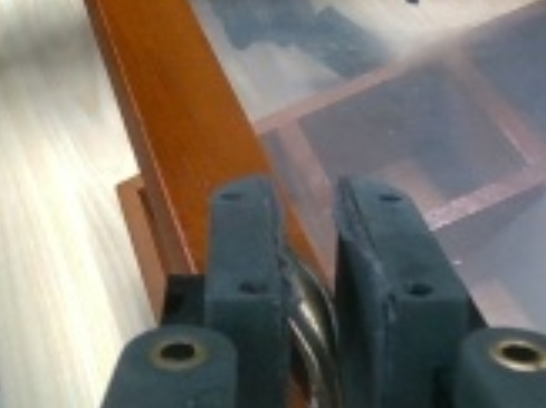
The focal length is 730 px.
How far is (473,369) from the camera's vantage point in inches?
2.81

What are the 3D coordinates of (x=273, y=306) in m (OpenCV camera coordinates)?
(0.000, 0.011, 0.079)

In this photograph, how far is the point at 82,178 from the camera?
337mm

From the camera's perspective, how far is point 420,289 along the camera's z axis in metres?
0.08

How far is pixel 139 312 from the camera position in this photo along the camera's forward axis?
0.29m

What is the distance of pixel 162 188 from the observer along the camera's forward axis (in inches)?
6.14

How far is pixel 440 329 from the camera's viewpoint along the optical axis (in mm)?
78

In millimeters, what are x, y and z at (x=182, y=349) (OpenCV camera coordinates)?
(-9, 14, 72)

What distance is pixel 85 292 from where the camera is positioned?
0.984ft

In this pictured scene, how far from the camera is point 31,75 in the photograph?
1.272ft

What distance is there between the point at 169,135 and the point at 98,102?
20.8cm

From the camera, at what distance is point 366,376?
0.280ft

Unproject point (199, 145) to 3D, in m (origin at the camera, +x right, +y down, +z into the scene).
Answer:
(-0.017, -0.014, 0.169)
